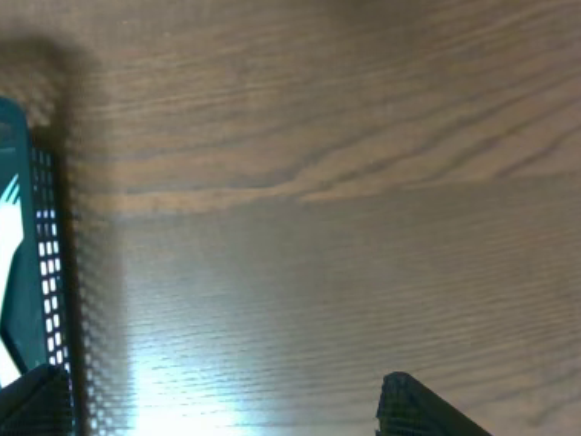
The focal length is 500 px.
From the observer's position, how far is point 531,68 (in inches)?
15.03

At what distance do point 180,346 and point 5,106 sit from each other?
20.0 cm

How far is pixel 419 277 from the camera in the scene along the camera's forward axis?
37.4 cm

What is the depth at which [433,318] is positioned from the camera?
37.4 centimetres

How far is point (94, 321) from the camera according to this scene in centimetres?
35.2

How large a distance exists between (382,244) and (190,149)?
0.509ft

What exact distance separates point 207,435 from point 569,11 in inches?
15.80

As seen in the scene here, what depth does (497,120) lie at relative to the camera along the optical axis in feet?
1.245

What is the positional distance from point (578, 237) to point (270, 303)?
224 mm

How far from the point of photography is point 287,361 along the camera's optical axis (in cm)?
36.5

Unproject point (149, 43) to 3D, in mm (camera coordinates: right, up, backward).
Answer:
(-104, 128, -357)

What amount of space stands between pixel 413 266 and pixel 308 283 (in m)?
0.076

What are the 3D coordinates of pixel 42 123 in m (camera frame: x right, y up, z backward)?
(-0.185, 0.071, -0.350)

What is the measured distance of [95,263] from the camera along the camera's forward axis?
1.156ft

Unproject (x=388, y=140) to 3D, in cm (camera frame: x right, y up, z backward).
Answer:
(6.9, 5.6, -37.2)

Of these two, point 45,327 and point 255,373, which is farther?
point 255,373

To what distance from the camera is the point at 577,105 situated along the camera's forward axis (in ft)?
1.261

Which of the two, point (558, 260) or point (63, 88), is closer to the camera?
point (63, 88)

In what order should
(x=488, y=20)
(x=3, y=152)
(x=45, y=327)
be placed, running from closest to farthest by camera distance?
(x=45, y=327), (x=3, y=152), (x=488, y=20)

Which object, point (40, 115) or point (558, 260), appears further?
point (558, 260)

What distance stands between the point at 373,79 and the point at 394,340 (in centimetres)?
18.9

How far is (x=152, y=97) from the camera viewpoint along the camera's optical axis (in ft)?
1.173

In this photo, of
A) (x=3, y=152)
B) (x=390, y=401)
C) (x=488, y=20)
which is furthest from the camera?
(x=488, y=20)
